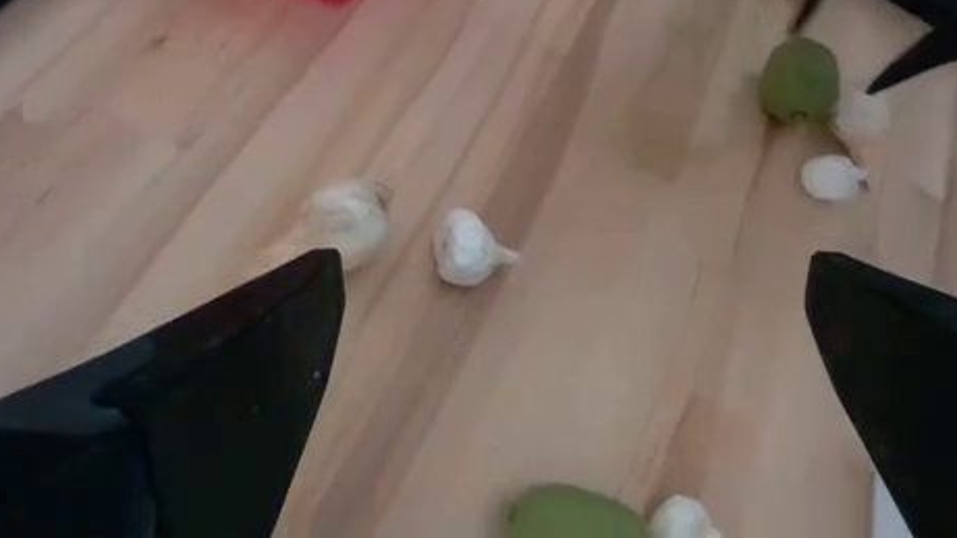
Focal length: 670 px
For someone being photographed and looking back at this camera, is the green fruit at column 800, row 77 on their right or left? Left
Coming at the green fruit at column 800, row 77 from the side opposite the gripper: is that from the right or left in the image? Right
